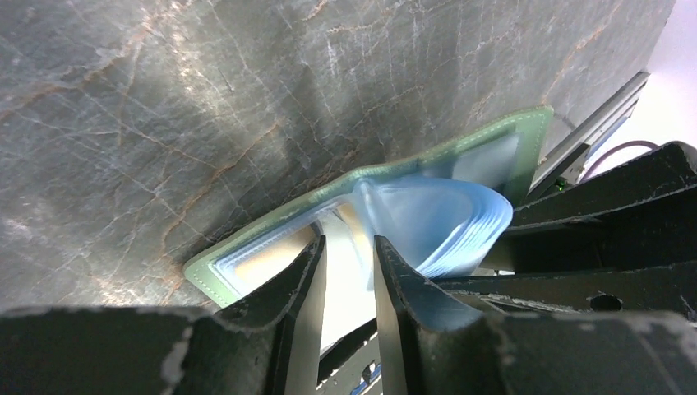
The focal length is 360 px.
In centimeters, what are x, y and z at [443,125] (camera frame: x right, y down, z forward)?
(5.3, -4.4, 21.0)

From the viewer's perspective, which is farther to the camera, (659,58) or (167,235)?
(659,58)

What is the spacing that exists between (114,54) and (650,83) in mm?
713

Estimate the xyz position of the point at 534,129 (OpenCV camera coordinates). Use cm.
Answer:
(8.3, -3.2, 16.4)

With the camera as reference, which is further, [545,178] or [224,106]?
[545,178]

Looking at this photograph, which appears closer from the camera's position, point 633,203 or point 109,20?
point 109,20

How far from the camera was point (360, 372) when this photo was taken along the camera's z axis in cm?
30.3

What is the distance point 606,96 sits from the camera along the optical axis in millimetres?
431

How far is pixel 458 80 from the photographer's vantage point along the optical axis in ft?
0.65

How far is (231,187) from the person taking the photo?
0.13m

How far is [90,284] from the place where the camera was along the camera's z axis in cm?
11.3

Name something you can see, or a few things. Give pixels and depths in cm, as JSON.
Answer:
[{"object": "orange card", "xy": [264, 259], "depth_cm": 15.4}]

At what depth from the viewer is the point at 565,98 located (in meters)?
0.34

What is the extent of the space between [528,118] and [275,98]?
0.11 metres

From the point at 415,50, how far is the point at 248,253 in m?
0.12

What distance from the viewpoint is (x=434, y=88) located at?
18.8 cm

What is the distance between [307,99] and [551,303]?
0.402ft

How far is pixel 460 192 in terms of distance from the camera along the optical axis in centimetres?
14.5
